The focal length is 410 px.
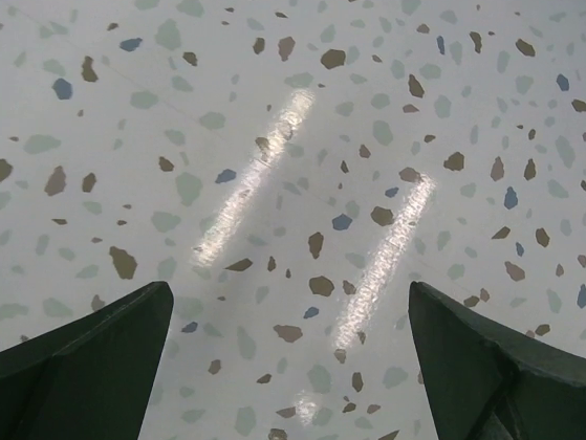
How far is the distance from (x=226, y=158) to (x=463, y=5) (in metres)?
0.244

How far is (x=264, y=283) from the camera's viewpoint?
29.3cm

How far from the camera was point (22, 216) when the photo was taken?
0.907 ft

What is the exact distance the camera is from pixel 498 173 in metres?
0.330

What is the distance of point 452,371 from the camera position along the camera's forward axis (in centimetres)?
10.3

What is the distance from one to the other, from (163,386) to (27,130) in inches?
7.71

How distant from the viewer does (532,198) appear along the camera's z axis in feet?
1.089

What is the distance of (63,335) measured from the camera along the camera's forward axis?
0.312 feet

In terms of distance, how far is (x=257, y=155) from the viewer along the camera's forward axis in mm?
303

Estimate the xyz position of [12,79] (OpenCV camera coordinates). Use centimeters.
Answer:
(-19.2, -9.6, 28.5)

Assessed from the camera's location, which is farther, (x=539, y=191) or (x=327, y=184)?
(x=539, y=191)

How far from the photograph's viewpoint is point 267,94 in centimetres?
31.0

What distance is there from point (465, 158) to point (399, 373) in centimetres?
17.8

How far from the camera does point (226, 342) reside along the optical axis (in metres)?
0.285

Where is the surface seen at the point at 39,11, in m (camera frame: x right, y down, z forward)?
(-0.178, -0.147, 0.293)

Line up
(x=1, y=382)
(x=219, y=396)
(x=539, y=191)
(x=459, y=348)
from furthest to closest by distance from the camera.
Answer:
(x=539, y=191), (x=219, y=396), (x=459, y=348), (x=1, y=382)

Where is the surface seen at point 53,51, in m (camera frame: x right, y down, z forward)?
(-0.167, -0.118, 0.291)

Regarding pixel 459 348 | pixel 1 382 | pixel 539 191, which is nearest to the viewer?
pixel 1 382

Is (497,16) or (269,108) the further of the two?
(497,16)

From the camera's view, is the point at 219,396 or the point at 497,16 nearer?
the point at 219,396

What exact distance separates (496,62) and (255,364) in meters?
0.315

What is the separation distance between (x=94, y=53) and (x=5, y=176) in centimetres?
10.4
